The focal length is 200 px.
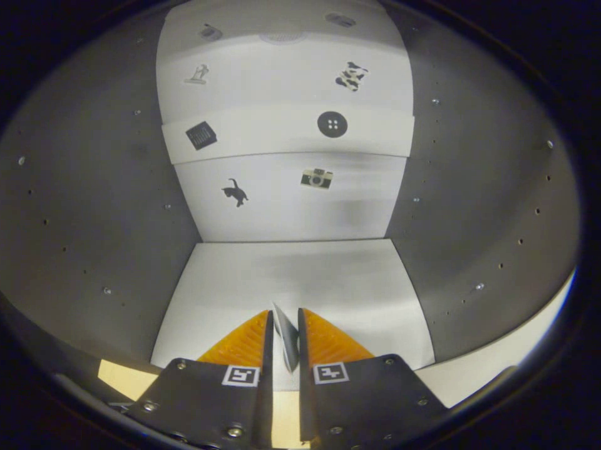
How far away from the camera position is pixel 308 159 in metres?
0.26

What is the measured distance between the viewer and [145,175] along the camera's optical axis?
18.6 cm

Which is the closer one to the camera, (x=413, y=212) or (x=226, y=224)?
(x=413, y=212)

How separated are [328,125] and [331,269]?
221 mm

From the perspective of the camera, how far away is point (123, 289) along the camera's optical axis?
0.455 feet

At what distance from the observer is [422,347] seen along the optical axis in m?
0.17

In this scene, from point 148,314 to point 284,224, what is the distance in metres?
0.25

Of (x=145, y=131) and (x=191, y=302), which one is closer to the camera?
(x=145, y=131)

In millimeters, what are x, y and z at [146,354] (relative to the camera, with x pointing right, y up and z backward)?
(-174, -170, -136)

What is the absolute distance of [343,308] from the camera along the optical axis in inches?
8.81

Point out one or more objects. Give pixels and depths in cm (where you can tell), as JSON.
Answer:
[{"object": "white floor", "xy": [293, 275], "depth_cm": 26.6}, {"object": "open cabinet", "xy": [67, 207]}, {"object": "white shelf", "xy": [287, 130], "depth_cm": 23.3}]

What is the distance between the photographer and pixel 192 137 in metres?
0.22

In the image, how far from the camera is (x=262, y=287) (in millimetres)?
250

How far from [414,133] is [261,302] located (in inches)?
13.01

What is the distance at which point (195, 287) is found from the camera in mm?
242

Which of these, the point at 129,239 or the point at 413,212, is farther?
the point at 413,212

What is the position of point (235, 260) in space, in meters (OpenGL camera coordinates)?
(-0.097, -0.061, -0.289)
